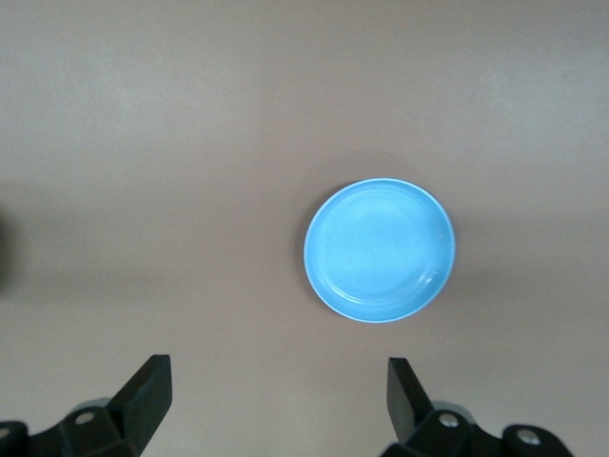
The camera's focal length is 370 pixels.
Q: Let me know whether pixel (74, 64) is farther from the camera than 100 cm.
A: no
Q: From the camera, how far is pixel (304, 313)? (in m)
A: The depth is 0.521 m.
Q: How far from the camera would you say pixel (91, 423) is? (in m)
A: About 0.103 m.
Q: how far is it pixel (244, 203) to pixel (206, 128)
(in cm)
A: 10.7 cm or so.
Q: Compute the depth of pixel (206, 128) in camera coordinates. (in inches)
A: The camera is 18.4 in from pixel (206, 128).
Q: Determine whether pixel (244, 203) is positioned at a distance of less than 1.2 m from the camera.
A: yes
